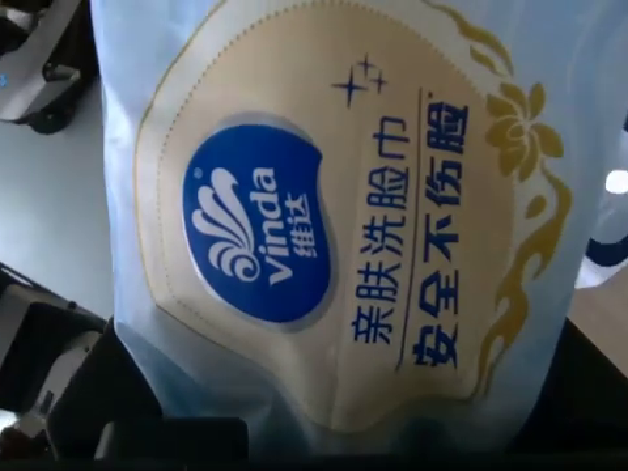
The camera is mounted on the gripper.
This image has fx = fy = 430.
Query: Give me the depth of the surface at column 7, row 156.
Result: 1467 mm
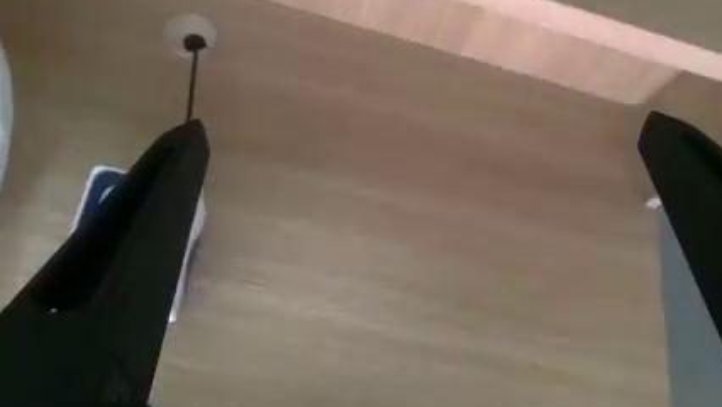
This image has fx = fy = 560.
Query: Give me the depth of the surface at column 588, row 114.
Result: 708 mm
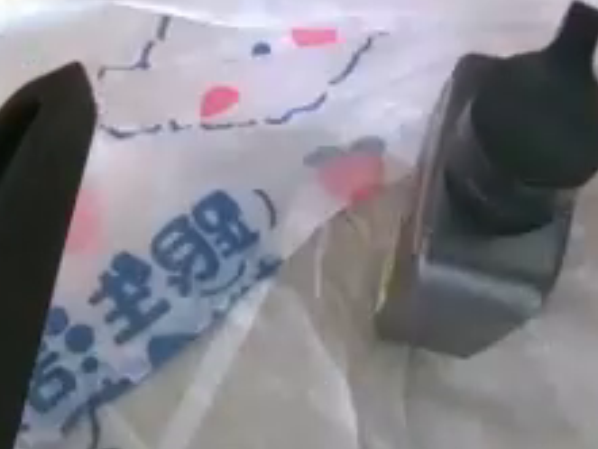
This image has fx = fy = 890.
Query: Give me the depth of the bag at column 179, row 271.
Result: 293 mm
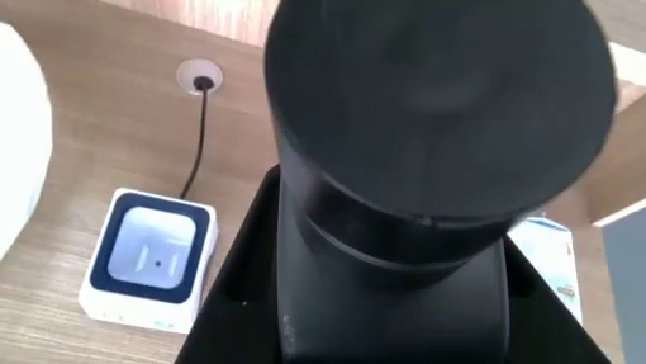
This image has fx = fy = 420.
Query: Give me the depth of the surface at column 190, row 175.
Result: 480 mm
